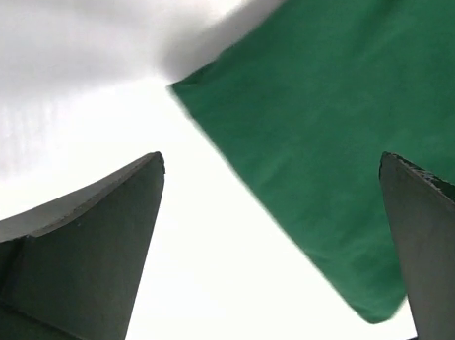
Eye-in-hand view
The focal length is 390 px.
The along-axis distance from the fingertips to the green t-shirt seen at 431,47 works out to 108 mm.
Centering the tool tip on the green t-shirt seen at 431,47 calls for a sideways translation of 105 mm to the right.
